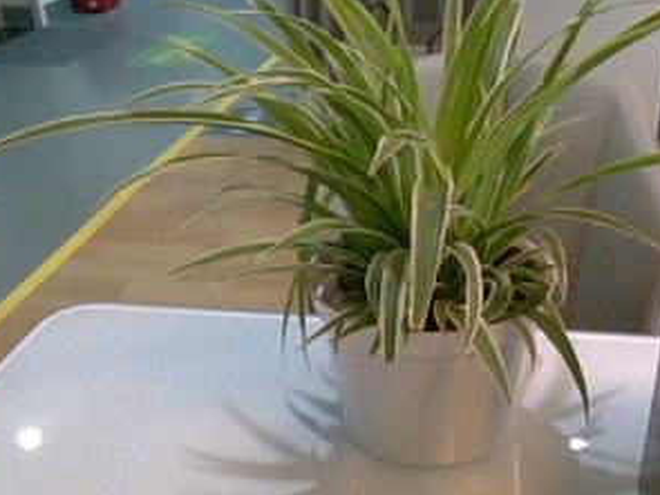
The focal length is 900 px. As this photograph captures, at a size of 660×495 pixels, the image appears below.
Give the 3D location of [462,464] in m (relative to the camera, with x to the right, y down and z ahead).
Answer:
(0.100, 0.165, 0.663)

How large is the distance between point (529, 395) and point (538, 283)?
0.17 meters

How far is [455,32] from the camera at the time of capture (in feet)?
2.15

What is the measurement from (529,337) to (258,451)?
235 millimetres

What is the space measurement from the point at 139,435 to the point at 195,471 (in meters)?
0.07

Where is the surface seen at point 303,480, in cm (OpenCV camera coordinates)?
(-2.1, 17.4, 66.2)

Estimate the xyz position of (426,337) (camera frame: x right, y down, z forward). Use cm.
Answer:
(6.3, 5.9, 58.1)

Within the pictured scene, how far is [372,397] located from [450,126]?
0.650 feet

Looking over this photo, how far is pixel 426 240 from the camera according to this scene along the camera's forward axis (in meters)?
0.44

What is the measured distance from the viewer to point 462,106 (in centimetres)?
61.4

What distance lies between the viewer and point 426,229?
0.43 m

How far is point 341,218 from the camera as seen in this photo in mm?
605

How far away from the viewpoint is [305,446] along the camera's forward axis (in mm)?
699

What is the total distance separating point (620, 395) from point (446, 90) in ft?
1.00

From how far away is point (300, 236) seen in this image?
1.799ft

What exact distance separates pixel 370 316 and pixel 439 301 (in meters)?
0.05

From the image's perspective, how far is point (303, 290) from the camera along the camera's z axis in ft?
2.23

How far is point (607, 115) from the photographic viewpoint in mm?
1072
